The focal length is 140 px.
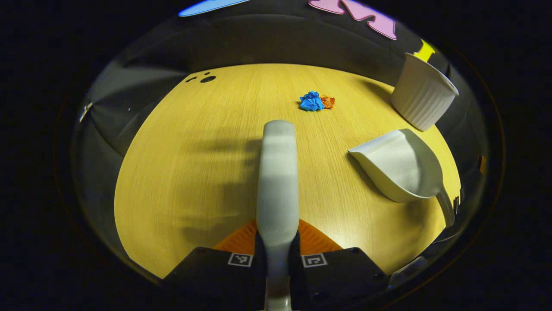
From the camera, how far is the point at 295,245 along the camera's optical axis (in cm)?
8.6

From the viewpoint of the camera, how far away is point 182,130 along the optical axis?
0.720 feet

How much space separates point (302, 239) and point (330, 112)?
0.255m

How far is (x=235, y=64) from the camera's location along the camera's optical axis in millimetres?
412

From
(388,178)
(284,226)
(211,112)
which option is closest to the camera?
(284,226)

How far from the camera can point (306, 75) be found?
1.142ft

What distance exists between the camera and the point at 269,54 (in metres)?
0.380

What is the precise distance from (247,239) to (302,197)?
9.3 cm

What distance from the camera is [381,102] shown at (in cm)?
30.5

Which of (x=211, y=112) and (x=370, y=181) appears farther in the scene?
(x=211, y=112)

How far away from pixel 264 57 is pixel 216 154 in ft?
1.563

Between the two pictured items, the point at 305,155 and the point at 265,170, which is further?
the point at 305,155

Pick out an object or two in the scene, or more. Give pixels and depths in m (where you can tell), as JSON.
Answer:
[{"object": "dustpan", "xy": [401, 166]}, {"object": "bench", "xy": [181, 172], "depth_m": 0.175}, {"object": "small broom", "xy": [277, 172], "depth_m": 0.117}]

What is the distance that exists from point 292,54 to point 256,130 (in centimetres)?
43.0

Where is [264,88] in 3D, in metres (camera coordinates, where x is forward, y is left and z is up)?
(0.293, 0.029, 0.187)

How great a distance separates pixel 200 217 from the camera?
0.142m

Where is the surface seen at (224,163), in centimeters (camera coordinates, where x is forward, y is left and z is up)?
(18.5, 7.3, -1.0)

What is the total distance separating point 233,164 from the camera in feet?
0.607
